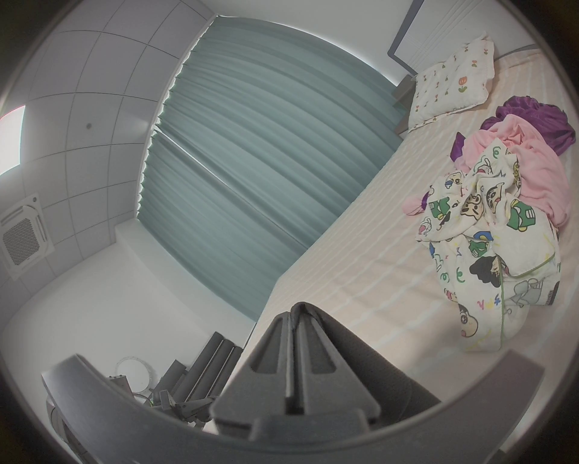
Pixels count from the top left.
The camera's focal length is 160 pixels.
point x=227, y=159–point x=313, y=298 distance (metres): 1.49
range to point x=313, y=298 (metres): 0.58
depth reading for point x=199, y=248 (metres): 1.97
